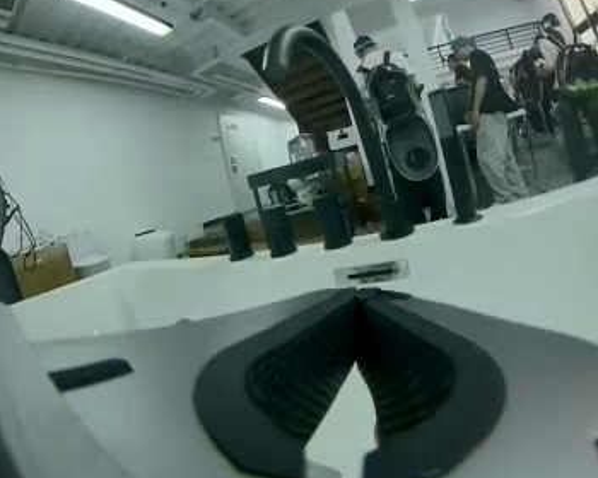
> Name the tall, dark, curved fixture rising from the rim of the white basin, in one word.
faucet
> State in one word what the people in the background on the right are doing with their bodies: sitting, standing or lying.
standing
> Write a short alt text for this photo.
Gripper over a white tub, people behind
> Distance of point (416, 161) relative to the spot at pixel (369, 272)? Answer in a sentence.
The 3D distance between the spot at pixel (369, 272) and point (416, 161) comes to 1.43 metres.
